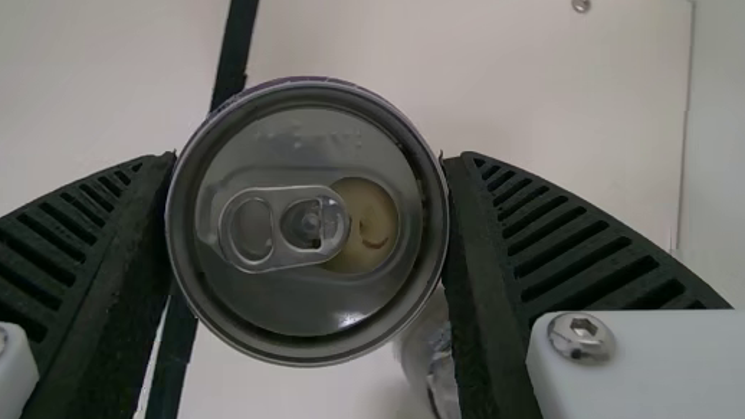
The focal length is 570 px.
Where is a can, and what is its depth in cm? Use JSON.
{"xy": [386, 293], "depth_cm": 10.7}
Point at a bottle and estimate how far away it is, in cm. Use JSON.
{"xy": [426, 362], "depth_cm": 25.2}
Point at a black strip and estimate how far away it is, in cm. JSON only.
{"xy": [242, 20], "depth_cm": 36.6}
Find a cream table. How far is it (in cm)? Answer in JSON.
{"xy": [48, 20], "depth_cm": 35.2}
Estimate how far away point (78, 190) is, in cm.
10.1
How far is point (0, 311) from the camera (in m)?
0.075
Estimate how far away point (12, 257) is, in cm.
8.2
